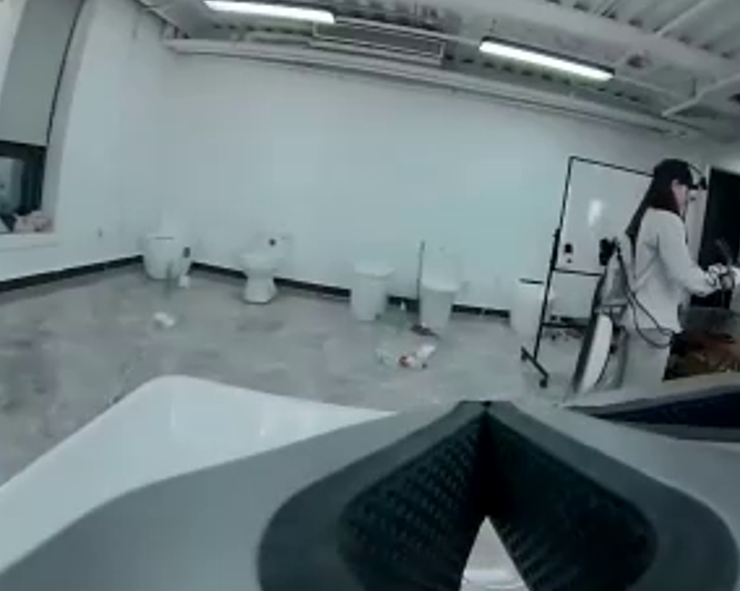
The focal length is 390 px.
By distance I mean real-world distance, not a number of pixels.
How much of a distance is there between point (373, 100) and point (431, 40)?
103.7cm

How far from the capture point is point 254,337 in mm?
3128

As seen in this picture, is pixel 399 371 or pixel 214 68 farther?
pixel 214 68

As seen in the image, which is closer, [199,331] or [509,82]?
[199,331]

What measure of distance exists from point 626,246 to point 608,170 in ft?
3.805

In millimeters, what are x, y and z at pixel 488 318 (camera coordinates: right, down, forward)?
(1279, 283, 4229)

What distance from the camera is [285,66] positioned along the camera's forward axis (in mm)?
4021

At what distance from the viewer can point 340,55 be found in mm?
3522

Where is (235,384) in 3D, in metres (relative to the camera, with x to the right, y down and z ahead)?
(-0.796, 0.529, 2.415)

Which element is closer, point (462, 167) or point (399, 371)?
point (399, 371)

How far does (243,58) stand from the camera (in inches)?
159.38

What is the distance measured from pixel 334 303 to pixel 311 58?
253.5cm

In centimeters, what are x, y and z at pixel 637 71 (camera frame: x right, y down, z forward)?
(236.7, -201.5, 263.6)

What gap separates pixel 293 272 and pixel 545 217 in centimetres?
289.6

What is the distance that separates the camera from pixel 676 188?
4.842ft

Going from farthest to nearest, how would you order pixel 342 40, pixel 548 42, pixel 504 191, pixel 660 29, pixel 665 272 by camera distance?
pixel 504 191 → pixel 342 40 → pixel 548 42 → pixel 660 29 → pixel 665 272

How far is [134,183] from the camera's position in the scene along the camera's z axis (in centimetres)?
415.7

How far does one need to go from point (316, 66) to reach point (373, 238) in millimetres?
2004

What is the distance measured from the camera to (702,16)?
1649 millimetres

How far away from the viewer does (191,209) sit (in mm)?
4482

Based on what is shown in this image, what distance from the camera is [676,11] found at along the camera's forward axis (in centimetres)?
171.7

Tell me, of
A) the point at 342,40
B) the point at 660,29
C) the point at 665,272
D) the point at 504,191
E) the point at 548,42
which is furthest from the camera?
the point at 504,191

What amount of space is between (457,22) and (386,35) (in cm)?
67.2
